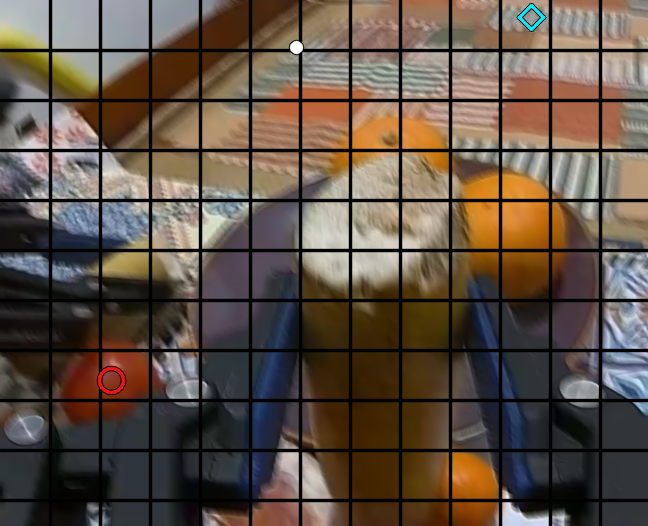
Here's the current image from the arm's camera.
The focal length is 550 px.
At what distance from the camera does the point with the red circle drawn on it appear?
The camera is 21.4 cm from the point with the red circle drawn on it.
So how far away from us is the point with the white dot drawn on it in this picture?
The camera is 107.7 cm from the point with the white dot drawn on it.
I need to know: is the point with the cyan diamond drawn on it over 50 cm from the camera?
yep
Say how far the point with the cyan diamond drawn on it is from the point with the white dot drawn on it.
Best guess: 50.2 cm.
